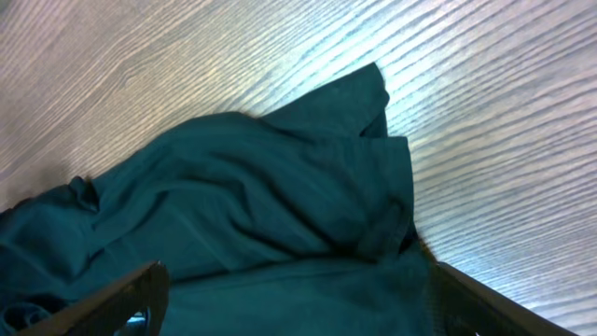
Compared with the jaws, the fabric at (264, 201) is off to the left.
Moving straight along its axis, the tool tip reaches the level of the fabric after 19 cm.
